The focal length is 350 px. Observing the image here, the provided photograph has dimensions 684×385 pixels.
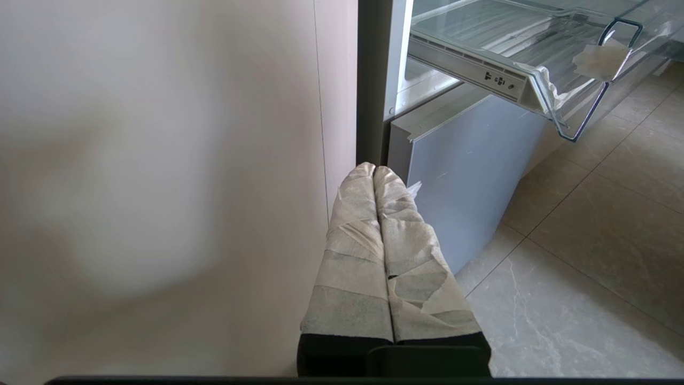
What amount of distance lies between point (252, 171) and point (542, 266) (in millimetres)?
1263

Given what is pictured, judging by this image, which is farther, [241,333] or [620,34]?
[241,333]

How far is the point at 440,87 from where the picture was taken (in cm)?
61.2

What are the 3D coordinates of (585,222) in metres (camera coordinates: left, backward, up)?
(-1.018, -1.454, -0.113)

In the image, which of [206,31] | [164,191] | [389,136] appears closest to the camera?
[206,31]

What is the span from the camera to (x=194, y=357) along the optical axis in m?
0.608

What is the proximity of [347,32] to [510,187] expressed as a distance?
865 mm

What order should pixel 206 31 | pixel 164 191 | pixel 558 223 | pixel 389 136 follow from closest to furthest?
pixel 206 31 < pixel 164 191 < pixel 389 136 < pixel 558 223

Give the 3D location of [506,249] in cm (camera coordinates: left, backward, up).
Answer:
(-64.5, -136.9, -21.0)

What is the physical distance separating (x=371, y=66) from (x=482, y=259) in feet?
3.511

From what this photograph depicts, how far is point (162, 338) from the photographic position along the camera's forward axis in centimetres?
52.1

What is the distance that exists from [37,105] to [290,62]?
235 mm

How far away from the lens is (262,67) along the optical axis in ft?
1.242

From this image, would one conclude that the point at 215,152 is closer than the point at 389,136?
Yes

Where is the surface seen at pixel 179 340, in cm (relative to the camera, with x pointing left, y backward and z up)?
(26.0, -55.2, -23.0)

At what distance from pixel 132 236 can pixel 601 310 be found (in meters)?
1.432

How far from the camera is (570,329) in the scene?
1157 millimetres

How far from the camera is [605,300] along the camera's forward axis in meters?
1.224

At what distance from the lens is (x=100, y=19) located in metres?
0.263

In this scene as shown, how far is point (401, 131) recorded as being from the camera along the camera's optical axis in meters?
0.541

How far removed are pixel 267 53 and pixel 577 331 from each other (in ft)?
4.284

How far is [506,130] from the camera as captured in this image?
77.5cm

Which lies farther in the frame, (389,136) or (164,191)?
(389,136)
